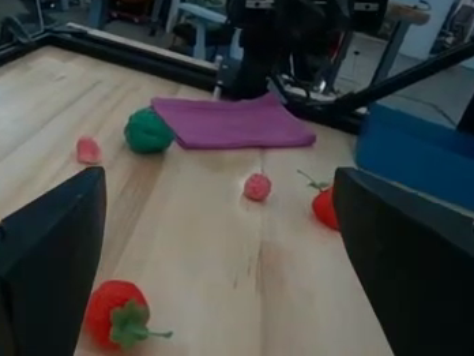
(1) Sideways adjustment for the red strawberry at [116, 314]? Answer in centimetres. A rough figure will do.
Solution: left by 5
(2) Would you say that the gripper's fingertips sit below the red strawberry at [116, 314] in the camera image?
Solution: no
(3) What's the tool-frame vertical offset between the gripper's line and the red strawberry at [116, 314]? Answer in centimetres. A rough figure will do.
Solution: down by 14
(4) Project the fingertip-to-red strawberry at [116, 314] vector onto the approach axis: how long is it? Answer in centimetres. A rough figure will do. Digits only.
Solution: 10
